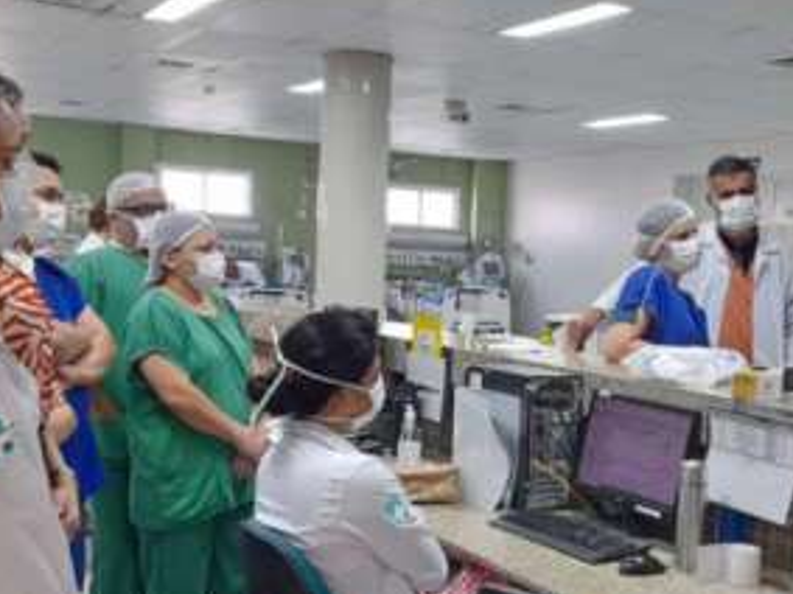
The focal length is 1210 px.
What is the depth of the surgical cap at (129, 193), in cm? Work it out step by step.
Endpoints: (105, 192), (161, 184)
True size ≈ 18.3 cm
Apparent size = √((161 − 105)² + (192 − 184)²) = 57 px
Distance from the camera = focal length × true size / apparent size = 1210 × 18.3 / 57 = 388.5 cm
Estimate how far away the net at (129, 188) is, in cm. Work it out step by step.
Endpoints: (105, 192), (161, 184)
True size ≈ 18.3 cm
Apparent size = √((161 − 105)² + (192 − 184)²) = 57 px
Distance from the camera = focal length × true size / apparent size = 1210 × 18.3 / 57 = 388.5 cm
